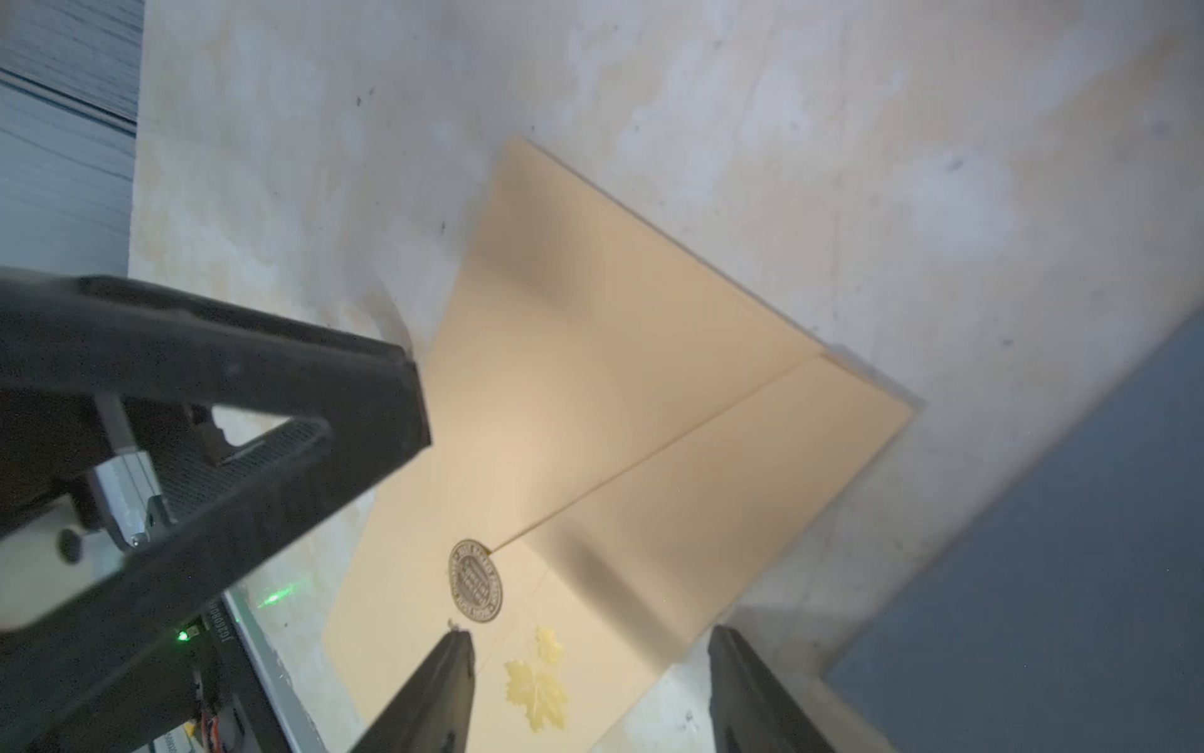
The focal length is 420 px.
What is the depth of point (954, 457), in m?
0.07
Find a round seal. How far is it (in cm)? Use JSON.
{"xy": [475, 582], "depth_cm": 13.5}
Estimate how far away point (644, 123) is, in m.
0.09
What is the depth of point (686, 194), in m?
0.09
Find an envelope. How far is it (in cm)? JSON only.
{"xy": [618, 391], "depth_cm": 10.1}
